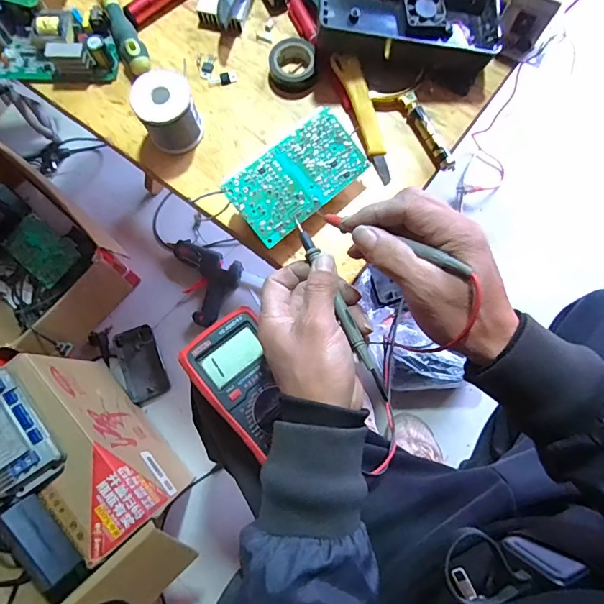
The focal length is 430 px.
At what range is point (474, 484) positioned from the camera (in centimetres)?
46.6

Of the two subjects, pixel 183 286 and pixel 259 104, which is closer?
pixel 259 104

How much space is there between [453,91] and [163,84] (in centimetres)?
28.1

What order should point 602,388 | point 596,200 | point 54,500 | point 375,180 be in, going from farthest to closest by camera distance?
point 596,200, point 54,500, point 375,180, point 602,388

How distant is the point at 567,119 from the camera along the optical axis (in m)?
1.286

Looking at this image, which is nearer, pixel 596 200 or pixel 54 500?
pixel 54 500

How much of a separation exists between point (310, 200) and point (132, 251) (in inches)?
27.85

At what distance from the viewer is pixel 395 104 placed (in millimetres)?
420

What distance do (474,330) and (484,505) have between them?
10.05 inches

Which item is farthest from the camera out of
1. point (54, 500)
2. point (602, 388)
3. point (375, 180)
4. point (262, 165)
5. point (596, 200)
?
point (596, 200)

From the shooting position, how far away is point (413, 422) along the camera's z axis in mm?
858

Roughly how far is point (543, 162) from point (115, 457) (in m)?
1.441

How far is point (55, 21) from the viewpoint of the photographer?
418 mm

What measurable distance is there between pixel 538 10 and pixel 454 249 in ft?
0.930

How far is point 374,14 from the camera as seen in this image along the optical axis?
0.413 metres

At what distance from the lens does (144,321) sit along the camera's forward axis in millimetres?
929

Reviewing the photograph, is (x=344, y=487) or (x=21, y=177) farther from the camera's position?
(x=21, y=177)

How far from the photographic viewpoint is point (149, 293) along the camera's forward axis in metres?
0.953

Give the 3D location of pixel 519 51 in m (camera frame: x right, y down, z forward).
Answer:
(0.216, -0.249, 0.424)

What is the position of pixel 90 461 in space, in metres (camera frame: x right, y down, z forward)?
(-0.305, 0.230, 0.616)

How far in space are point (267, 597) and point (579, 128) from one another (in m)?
1.498

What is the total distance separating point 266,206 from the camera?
1.202 feet

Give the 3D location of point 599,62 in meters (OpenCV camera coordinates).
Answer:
(0.817, -0.657, 1.169)
